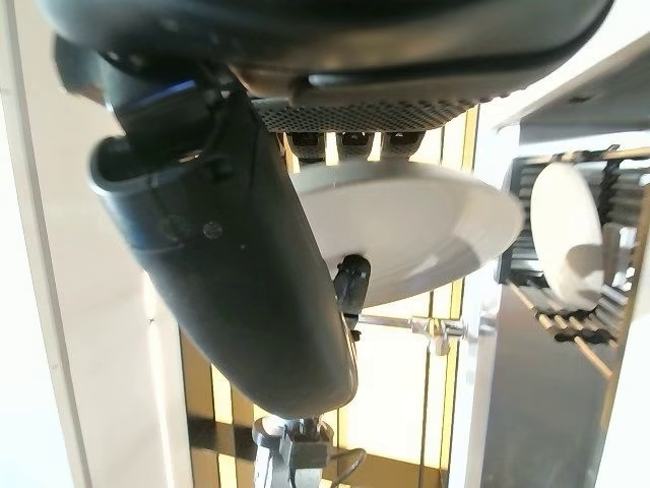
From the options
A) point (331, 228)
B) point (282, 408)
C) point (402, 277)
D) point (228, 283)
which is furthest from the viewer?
point (402, 277)

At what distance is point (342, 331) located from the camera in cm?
8.6

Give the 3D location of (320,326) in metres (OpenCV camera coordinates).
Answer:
(0.000, 0.018, 0.076)

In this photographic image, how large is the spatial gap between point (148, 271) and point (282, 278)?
0.029 meters

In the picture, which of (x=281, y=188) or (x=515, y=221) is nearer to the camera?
(x=281, y=188)

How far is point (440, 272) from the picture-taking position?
26.1cm

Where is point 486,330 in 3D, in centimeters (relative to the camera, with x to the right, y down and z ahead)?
(29.5, 13.8, 54.2)

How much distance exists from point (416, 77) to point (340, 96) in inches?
0.52

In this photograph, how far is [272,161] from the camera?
0.209ft

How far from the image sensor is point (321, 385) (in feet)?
0.273

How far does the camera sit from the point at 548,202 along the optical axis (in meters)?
0.404

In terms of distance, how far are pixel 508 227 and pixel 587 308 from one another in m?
0.291

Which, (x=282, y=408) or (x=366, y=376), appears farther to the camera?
(x=366, y=376)

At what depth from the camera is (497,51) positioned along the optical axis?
0.159 feet

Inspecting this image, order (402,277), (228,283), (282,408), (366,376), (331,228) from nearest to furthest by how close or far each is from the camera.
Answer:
(228,283) → (282,408) → (331,228) → (402,277) → (366,376)

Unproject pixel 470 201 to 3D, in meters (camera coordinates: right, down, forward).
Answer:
(0.083, -0.028, 0.169)

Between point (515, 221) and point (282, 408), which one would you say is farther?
point (515, 221)

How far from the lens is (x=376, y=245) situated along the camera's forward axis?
197 mm

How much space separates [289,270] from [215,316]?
19 mm

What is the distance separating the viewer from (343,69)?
1.97 inches

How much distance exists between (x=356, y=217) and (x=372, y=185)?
30 mm

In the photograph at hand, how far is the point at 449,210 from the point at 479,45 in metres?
0.137

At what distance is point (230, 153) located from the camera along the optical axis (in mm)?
54
